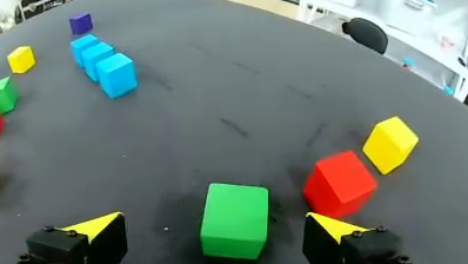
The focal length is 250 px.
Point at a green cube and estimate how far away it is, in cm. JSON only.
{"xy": [235, 213], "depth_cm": 11.1}
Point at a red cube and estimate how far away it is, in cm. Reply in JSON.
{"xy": [340, 184], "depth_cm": 12.3}
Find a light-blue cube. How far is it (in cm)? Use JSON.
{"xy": [115, 72], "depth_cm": 21.0}
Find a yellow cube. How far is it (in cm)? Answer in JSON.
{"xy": [389, 144], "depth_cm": 15.4}
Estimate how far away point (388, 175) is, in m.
0.162
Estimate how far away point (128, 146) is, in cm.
17.9
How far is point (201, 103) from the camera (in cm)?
22.1
